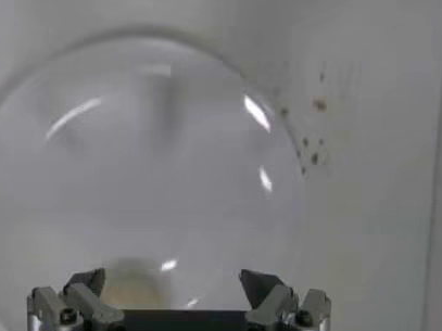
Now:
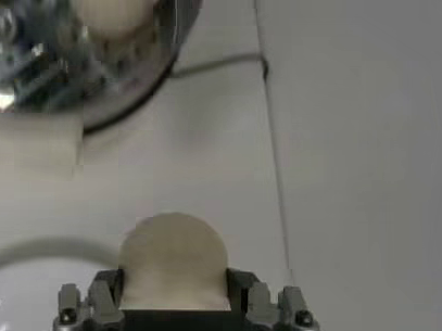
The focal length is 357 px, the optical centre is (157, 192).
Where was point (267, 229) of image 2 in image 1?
[420, 86]
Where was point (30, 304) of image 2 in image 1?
[126, 123]
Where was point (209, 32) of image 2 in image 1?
out of view
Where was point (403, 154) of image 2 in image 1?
out of view
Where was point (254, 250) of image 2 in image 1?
[399, 109]
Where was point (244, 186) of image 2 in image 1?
[404, 23]
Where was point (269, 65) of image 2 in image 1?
out of view
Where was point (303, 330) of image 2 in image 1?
on the gripper
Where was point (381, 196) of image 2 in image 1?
out of view
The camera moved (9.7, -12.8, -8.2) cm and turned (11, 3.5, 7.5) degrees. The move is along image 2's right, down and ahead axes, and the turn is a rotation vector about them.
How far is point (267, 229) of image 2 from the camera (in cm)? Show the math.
In image 1: (420, 86)
Lens distortion: small
With the camera's turn undone = (420, 86) rotated by (-11, -3.5, -7.5) degrees = (367, 131)
Parallax in x = 367 - 267 = 100 px
Pixels from centre = 367 - 157 = 210 px
Depth = (focal length × move right - pixels from centre × move ahead) / parallax = (357 × 9.7 - 210 × (-8.2)) / 100 = (3462.9 - (-1722)) / 100 = 5184.9 / 100 = 51.8 cm
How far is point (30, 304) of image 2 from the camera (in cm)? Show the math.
In image 1: (126, 123)
Lens distortion: small
With the camera's turn undone = (126, 123) rotated by (-11, -3.5, -7.5) degrees = (100, 198)
Parallax in y = 198 - 304 = -106 px
Pixels from centre = 198 - 192 = 6 px
Depth = (focal length × move down - pixels from centre × move ahead) / parallax = (357 × (-12.8) - 6 × (-8.2)) / (-106) = (-4569.6 - (-49.2)) / (-106) = -4520.4 / (-106) = 42.6 cm
